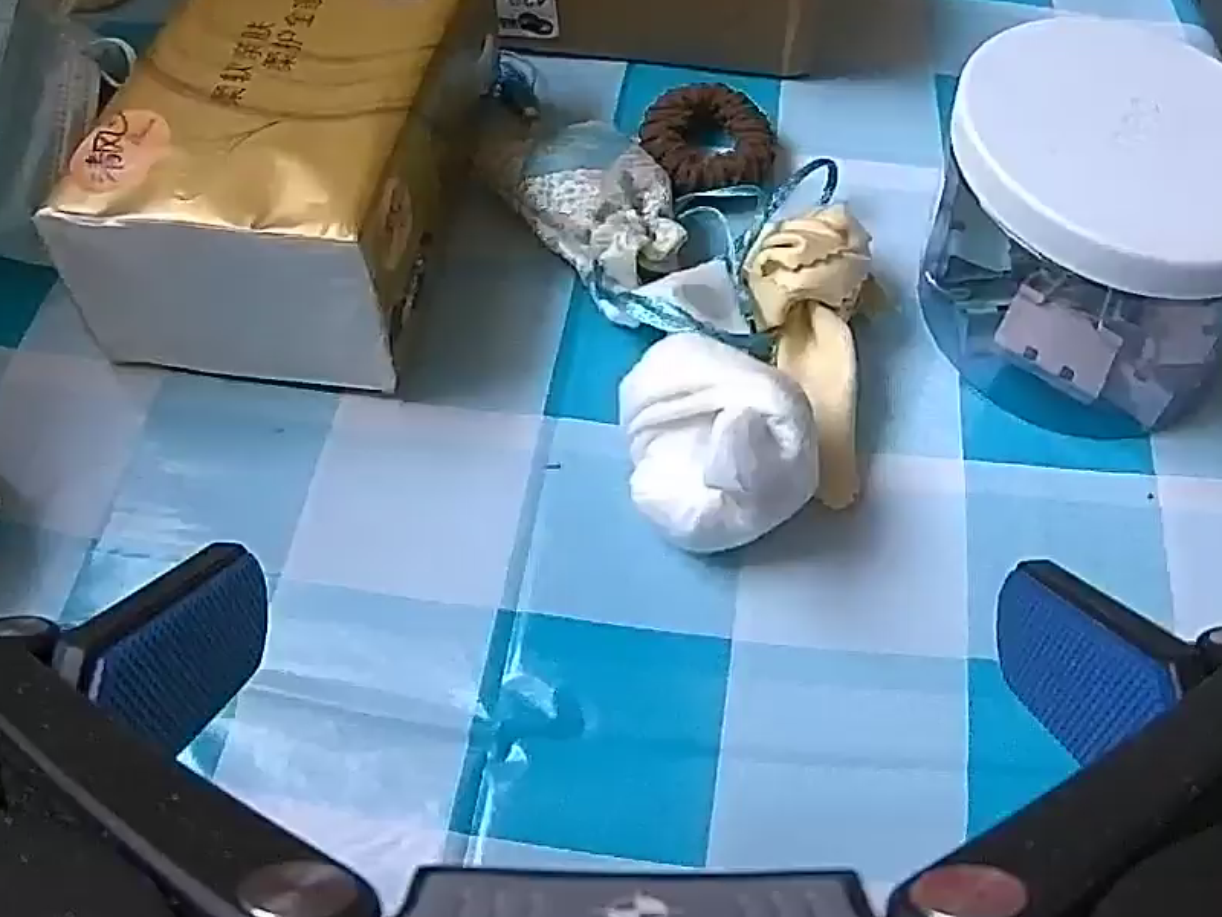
When the brown scrunchie is spotted before the white lid during a straight side-to-side glance across the photo, toward which side, left or right, is the glance moving?

right

Would moving the white lid a bit to the left, as the camera sees it, bring it sideways closer to the white rolled sock at [718, 447]?

yes

If the rule is 'grab the white rolled sock at [718, 447] unless it is closer to the camera than the brown scrunchie', should the white rolled sock at [718, 447] be grabbed?

no

Reading the photo as a north-up map, which of the white rolled sock at [718, 447] or the white lid would you reach first when walking in from its northern edge?

the white lid

If objects in the photo were listed from top to bottom, which of the brown scrunchie or the white rolled sock at [718, 447] would come earlier?

the brown scrunchie

